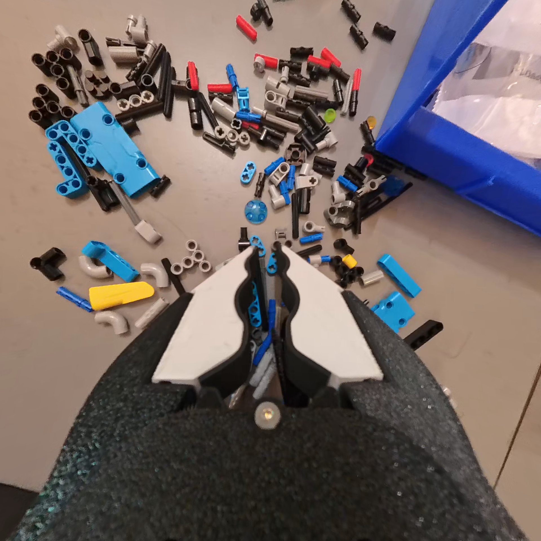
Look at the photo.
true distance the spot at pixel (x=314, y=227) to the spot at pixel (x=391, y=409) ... 12.0 centimetres
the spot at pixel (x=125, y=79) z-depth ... 14.8 centimetres
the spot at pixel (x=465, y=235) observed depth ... 18.0 centimetres
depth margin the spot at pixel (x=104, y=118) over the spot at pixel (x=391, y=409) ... 8.5 centimetres
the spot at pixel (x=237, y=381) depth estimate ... 7.4 centimetres
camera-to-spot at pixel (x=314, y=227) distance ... 15.8 centimetres
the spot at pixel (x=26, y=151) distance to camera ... 14.3 centimetres
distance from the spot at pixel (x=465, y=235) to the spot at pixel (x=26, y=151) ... 31.4 centimetres
